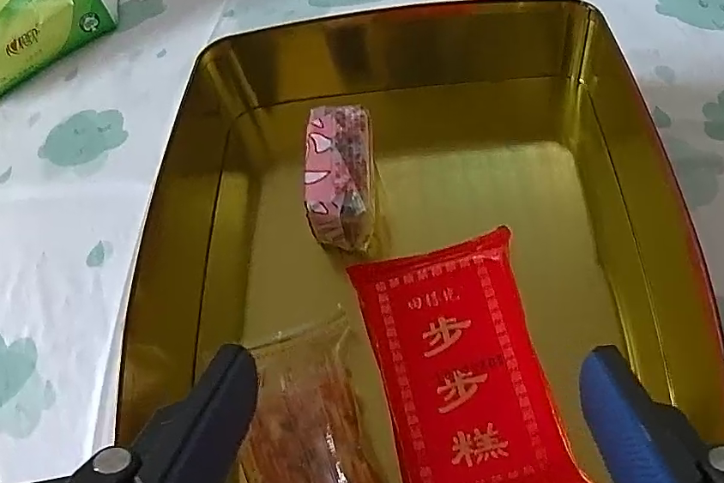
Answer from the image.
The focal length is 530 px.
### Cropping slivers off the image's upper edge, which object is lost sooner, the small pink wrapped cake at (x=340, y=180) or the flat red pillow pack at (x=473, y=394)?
the small pink wrapped cake

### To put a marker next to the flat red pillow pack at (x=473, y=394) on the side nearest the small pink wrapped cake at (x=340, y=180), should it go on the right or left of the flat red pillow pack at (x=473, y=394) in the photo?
left

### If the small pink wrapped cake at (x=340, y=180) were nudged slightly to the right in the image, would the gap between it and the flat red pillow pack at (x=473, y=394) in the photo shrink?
yes

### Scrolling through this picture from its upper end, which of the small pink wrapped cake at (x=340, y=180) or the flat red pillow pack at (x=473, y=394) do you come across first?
the small pink wrapped cake

